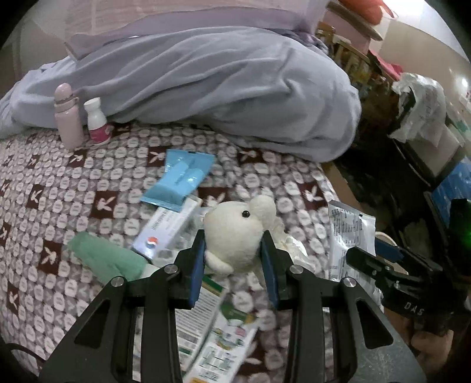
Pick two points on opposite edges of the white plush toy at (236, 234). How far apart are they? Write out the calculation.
Actual size ~ 4.7 cm
Opposite edges: (229, 274), (242, 202)
Apparent size = sqrt((242 - 229)**2 + (274 - 202)**2) = 73 px
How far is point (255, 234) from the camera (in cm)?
10.6
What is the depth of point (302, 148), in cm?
33.1
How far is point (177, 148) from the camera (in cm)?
34.7
